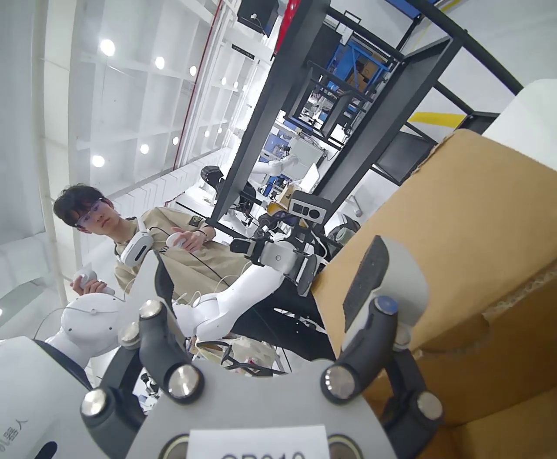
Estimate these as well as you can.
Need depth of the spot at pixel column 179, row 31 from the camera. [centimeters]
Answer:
Depth: 400.1 centimeters.
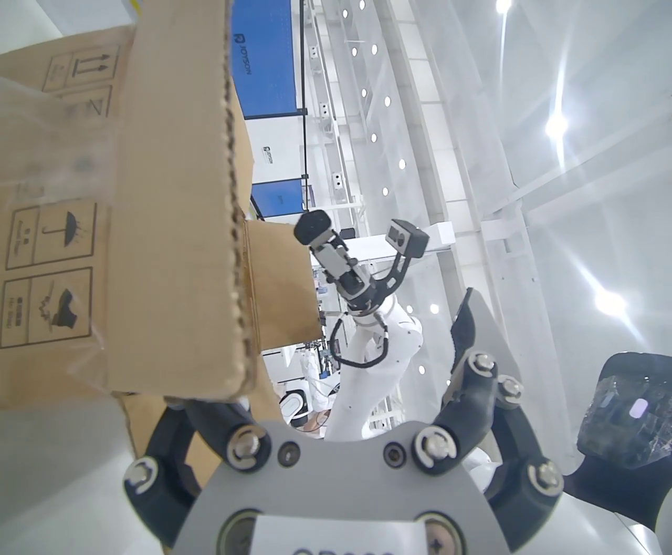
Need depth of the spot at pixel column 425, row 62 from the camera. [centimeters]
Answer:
Depth: 545.2 centimeters.
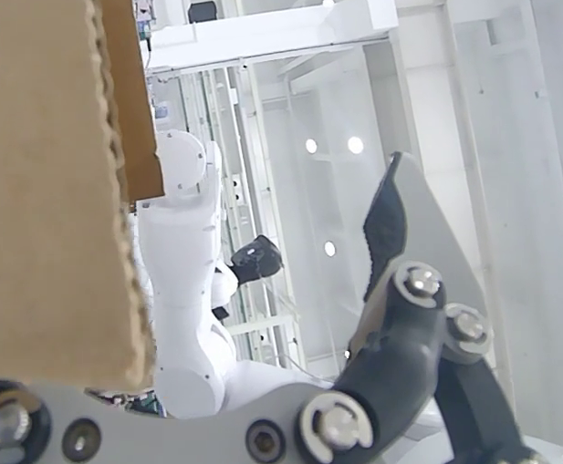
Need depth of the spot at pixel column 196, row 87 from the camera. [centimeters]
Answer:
Depth: 709.3 centimeters.
